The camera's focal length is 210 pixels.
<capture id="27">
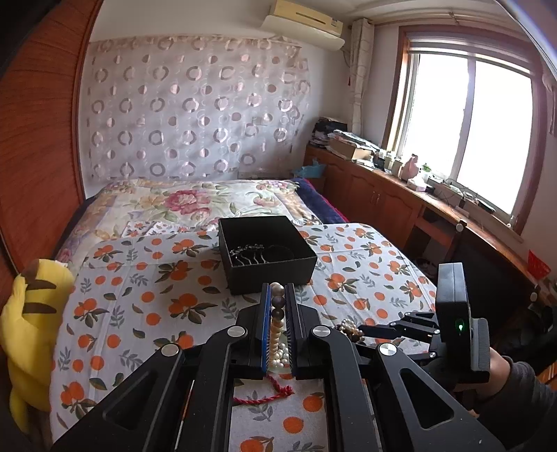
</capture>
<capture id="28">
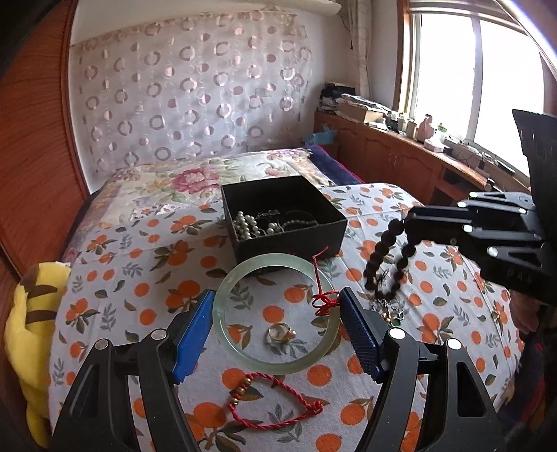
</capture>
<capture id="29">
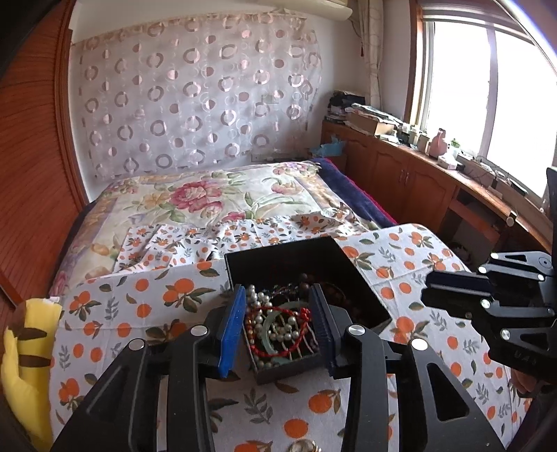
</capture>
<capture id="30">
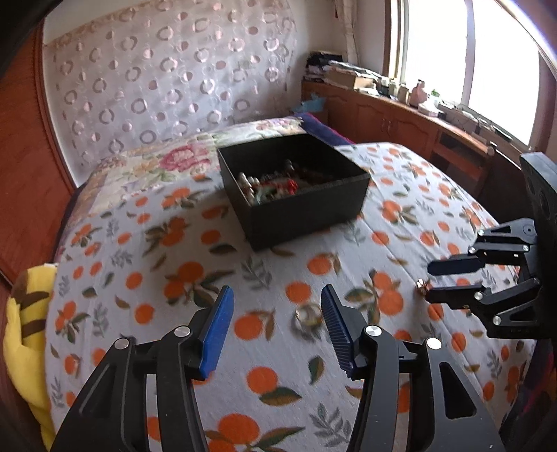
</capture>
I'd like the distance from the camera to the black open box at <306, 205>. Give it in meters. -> 0.2 meters
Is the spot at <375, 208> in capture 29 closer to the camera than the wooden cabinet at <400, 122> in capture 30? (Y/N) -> Y
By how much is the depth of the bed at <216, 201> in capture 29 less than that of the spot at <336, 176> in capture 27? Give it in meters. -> 1.0 meters
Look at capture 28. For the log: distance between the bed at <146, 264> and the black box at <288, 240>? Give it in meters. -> 0.2 meters
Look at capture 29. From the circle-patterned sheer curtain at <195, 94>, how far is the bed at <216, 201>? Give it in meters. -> 1.2 meters
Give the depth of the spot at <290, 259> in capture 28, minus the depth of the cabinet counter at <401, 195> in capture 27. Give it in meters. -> -1.2 meters
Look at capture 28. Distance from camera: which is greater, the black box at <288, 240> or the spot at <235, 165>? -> The spot at <235, 165>
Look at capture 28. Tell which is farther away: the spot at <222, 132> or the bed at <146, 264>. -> The spot at <222, 132>
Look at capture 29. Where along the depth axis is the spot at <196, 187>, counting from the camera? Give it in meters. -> 1.0 meters
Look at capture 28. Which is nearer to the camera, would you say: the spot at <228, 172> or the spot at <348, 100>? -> The spot at <228, 172>
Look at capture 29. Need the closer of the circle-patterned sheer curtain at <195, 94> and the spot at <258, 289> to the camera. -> The spot at <258, 289>
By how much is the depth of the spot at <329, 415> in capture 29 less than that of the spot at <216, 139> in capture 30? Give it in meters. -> 0.9 meters
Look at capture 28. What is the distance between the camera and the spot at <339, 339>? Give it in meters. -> 0.2 meters
